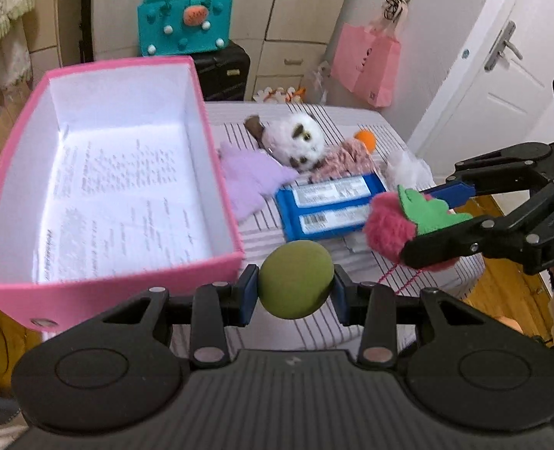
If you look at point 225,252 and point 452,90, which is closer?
point 225,252

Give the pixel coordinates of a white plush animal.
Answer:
(299, 140)

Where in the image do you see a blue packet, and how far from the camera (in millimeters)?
(326, 207), 324 millimeters

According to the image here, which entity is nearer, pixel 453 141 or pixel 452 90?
pixel 452 90

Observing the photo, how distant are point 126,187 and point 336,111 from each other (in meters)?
0.399

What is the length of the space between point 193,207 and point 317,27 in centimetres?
116.8

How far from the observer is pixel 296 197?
335 mm

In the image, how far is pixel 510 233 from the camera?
10.5 cm

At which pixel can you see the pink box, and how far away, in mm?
[114, 286], 147 mm

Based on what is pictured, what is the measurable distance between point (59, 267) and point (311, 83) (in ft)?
4.253

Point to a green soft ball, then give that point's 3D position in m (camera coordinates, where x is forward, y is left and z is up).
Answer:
(296, 281), at (0.132, -0.009, -0.026)

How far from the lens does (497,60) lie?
2.135 feet

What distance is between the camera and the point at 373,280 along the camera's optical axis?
31.5cm

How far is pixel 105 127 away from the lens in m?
0.337

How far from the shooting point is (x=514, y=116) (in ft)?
3.099

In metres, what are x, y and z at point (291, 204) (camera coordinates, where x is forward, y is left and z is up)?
(0.329, -0.016, 0.024)

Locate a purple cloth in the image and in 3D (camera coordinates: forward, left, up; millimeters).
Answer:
[249, 176], at (315, 31, 53)

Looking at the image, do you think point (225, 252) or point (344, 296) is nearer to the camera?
point (344, 296)

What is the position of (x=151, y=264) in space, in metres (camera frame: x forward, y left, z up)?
(0.260, 0.122, -0.039)

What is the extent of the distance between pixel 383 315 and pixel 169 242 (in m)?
0.243

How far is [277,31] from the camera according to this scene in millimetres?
1012

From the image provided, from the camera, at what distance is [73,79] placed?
259 millimetres

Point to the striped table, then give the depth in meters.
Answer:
[288, 336], 0.256 meters
